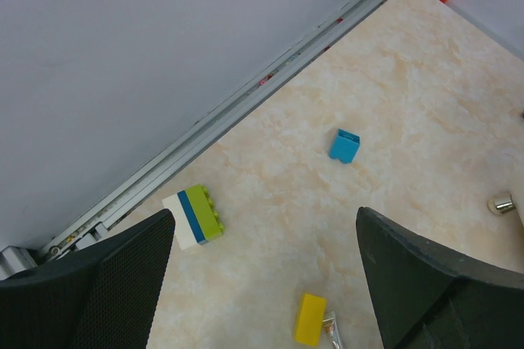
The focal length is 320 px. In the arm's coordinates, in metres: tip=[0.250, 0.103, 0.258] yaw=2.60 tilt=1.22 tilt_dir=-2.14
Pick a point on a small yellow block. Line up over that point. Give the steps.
Small yellow block: pixel (308, 327)
Spot straight below the gripper: (251, 259)
Gap right in the picture ≈ 0.061 m
Gap up in the picture ≈ -0.072 m
Picture right, in the arm's axes = (cos(yaw), sin(yaw)) = (cos(2.60), sin(2.60)) = (-0.857, 0.516)
Picture up, in the arm's axes = (-sin(yaw), cos(yaw)) = (-0.516, -0.857)
Move = gap right × picture right + gap up × picture up = 0.061 × (-0.857, 0.516) + (-0.072) × (-0.516, -0.857) = (-0.015, 0.093) m
New position = tip + move = (0.250, 0.103) + (-0.015, 0.093) = (0.235, 0.196) m
Length of the move = √((-0.015)² + 0.093²) = 0.094 m
Lined up to begin with (within 0.02 m)? 0.094 ≥ 0.02, so no
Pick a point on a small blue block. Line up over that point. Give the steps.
Small blue block: pixel (346, 143)
Spot straight below the gripper: (251, 259)
Gap right in the picture ≈ 0.118 m
Gap up in the picture ≈ 0.140 m
Picture right, in the arm's axes = (cos(yaw), sin(yaw)) = (cos(2.60), sin(2.60)) = (-0.857, 0.516)
Picture up, in the arm's axes = (-sin(yaw), cos(yaw)) = (-0.516, -0.857)
Move = gap right × picture right + gap up × picture up = 0.118 × (-0.857, 0.516) + 0.140 × (-0.516, -0.857) = (-0.173, -0.059) m
New position = tip + move = (0.250, 0.103) + (-0.173, -0.059) = (0.077, 0.044) m
Length of the move = √((-0.173)² + (-0.059)²) = 0.183 m
Lined up to begin with (within 0.02 m)? 0.183 ≥ 0.02, so no
